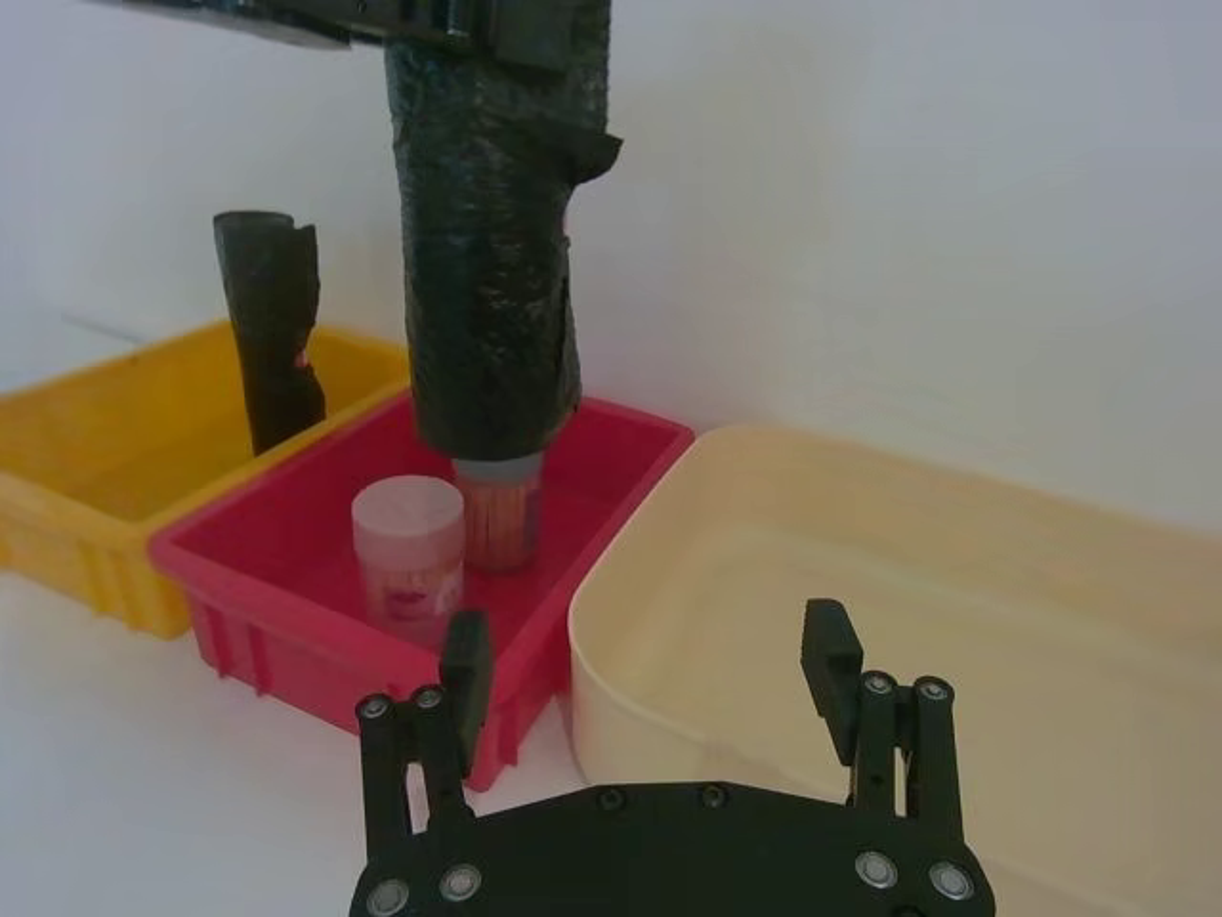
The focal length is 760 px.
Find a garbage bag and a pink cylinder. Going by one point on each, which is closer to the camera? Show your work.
Garbage bag: pixel (270, 256), depth ≈ 42.4 cm
Pink cylinder: pixel (409, 533), depth ≈ 32.2 cm
Compare the depths: 32.2 < 42.4
Closer to the camera: pink cylinder
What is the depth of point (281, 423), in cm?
48.1
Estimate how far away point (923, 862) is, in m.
0.101
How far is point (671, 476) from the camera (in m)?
0.394
